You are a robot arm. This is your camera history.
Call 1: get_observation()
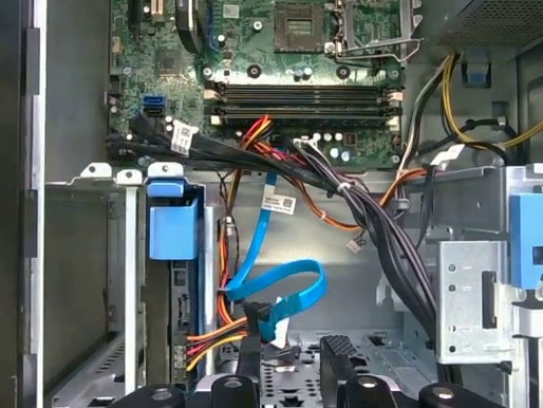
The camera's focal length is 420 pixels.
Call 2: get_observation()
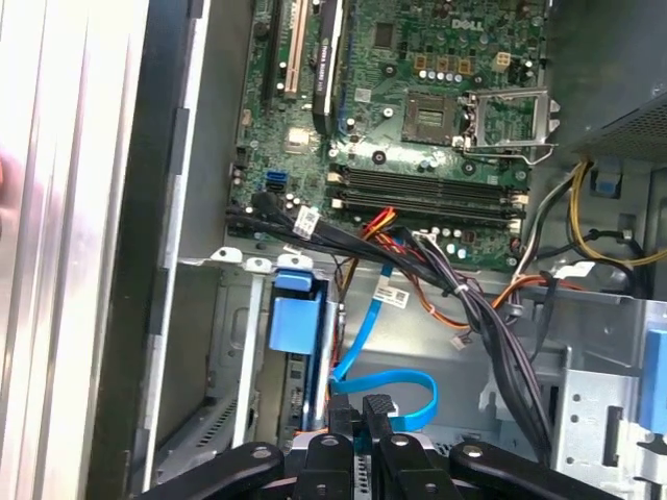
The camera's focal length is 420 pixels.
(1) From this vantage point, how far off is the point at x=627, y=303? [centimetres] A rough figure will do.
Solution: 21 cm
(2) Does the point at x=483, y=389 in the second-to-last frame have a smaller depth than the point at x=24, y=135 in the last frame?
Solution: yes
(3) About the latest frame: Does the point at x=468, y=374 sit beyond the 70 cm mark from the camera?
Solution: no
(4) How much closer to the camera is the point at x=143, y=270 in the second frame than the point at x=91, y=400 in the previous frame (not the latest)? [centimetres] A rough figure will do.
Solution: 3 cm
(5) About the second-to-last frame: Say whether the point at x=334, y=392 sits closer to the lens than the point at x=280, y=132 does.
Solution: yes
